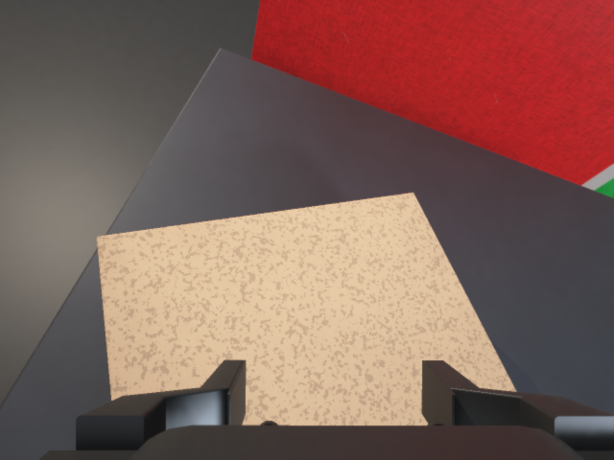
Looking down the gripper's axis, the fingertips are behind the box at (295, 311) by 8.2 centimetres.
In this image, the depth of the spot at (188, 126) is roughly 33.8 centimetres.
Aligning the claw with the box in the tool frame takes 1.5 centimetres left and 0.7 centimetres up.
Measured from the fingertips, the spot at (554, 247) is 36.1 centimetres away.
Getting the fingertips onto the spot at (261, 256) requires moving 3.5 centimetres left, 3.7 centimetres up and 9.3 centimetres forward.
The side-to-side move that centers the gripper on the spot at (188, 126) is 11.5 centimetres left.
